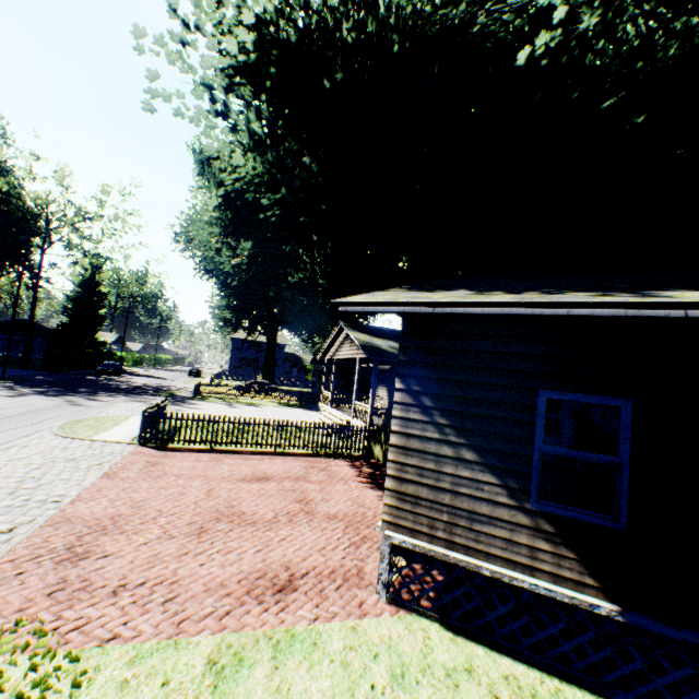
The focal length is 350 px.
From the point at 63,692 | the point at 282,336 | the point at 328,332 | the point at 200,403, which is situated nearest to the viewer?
the point at 63,692

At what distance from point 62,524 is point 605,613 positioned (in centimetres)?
889

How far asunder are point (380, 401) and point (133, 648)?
2469 centimetres

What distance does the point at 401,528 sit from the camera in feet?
18.0

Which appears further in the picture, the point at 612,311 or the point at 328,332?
the point at 328,332

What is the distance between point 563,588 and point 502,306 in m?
3.69

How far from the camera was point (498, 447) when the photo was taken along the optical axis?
4.98 meters

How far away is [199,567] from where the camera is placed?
5.82 metres

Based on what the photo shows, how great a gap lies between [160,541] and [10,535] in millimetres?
2447

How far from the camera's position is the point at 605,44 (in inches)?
330

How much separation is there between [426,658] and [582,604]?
2.05m

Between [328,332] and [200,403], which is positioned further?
[328,332]

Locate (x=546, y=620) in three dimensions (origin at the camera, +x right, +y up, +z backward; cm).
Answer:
(258, -356, -458)

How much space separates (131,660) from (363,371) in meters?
29.4

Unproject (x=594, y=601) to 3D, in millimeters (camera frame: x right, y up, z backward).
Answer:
(2973, -3053, -4238)

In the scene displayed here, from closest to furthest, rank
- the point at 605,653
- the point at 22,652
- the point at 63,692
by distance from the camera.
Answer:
the point at 63,692
the point at 22,652
the point at 605,653

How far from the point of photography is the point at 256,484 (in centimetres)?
1014

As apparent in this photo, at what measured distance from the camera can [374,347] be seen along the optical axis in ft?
57.7

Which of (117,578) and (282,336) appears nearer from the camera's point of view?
(117,578)

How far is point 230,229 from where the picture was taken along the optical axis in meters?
14.8

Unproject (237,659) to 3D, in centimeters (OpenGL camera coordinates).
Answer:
(-132, -364, -411)

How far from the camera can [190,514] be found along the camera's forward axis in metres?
7.71

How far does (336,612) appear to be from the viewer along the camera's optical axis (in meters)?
5.11
